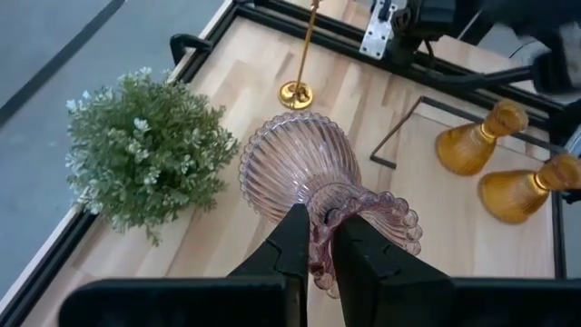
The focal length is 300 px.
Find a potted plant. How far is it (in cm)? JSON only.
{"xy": [154, 146], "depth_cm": 29.2}
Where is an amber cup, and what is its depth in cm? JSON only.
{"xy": [467, 142], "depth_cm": 35.6}
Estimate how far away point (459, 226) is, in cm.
34.8
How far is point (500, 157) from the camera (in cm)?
39.9
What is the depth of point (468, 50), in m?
0.694
